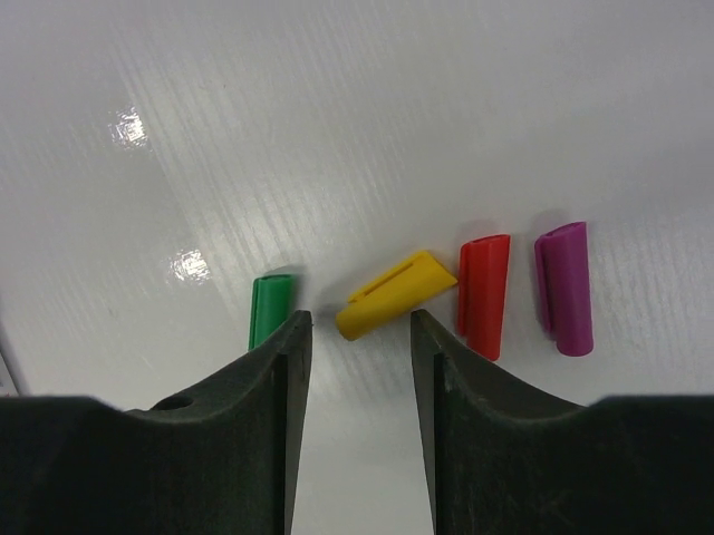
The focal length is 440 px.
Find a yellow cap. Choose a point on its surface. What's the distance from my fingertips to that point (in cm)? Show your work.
Where the fingertips would meet: pixel (361, 320), depth ≈ 15.0 cm
Yellow cap: pixel (420, 278), depth ≈ 14.2 cm
Ahead = object depth − fingertip depth = 14.2 − 15.0 = -0.8 cm
Right of the fingertips ≈ 1.9 cm
Down from the fingertips ≈ -1.4 cm
Straight-line distance = √(ahead² + right² + down²) = √((-0.8)² + 1.9² + (-1.4)²) = 2.5 cm
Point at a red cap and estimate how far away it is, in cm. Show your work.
Location: (484, 256)
Opposite edges: (459, 294), (504, 298)
Apparent size = √((504 − 459)² + (298 − 294)²) = 45 px
True size ≈ 1.4 cm
Depth = focal length × true size / apparent size = 440 × 1.4 / 45 = 13.7 cm
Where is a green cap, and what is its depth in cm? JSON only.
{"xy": [273, 290], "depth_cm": 14.6}
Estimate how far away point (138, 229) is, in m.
0.158
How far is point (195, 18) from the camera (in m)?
0.135
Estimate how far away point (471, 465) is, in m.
0.066
